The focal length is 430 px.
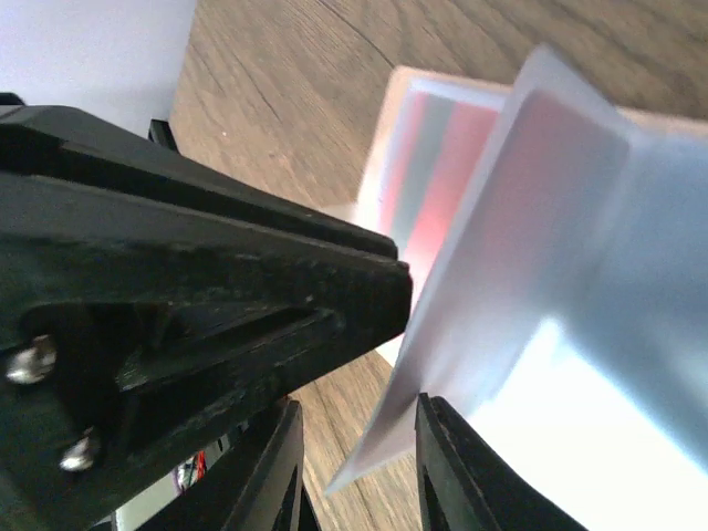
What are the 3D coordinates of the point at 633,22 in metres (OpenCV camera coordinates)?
(0.069, -0.060, 0.105)

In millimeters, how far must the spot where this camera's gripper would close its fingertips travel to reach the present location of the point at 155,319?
54

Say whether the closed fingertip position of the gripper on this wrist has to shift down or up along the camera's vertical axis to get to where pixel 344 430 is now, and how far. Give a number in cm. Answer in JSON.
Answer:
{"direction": "down", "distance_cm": 4.2}

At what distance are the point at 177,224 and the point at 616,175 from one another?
0.100 m

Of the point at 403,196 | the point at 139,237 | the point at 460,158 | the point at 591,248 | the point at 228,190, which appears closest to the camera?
the point at 139,237

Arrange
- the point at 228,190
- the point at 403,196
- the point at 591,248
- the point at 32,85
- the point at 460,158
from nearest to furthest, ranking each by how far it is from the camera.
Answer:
the point at 228,190 → the point at 591,248 → the point at 460,158 → the point at 403,196 → the point at 32,85

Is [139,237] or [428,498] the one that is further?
[428,498]

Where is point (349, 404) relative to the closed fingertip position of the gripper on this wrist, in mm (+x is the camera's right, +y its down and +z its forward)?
(-3, 29, 101)

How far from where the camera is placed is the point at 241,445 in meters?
0.068

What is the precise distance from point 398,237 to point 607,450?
0.306 ft

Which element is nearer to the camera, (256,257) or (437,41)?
(256,257)

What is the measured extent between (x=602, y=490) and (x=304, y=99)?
0.205 meters

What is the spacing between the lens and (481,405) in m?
0.131

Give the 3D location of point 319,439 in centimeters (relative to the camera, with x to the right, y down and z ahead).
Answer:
(-1.6, 8.7, 21.5)

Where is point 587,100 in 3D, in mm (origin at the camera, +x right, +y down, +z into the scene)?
(61, -42, 110)

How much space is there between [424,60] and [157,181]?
0.393ft

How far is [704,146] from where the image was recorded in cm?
9.4

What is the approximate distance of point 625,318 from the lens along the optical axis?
10.6 cm

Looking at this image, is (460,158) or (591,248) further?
(460,158)

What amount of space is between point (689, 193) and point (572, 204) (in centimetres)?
2.4

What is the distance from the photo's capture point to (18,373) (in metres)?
0.061

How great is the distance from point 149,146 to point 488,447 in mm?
82

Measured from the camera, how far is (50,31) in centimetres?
38.9

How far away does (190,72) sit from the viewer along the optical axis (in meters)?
0.368

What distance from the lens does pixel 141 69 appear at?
0.443 metres

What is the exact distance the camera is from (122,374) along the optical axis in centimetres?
8.8

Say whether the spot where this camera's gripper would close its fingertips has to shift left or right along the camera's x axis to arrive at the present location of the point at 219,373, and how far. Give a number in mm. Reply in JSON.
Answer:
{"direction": "left", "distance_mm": 27}
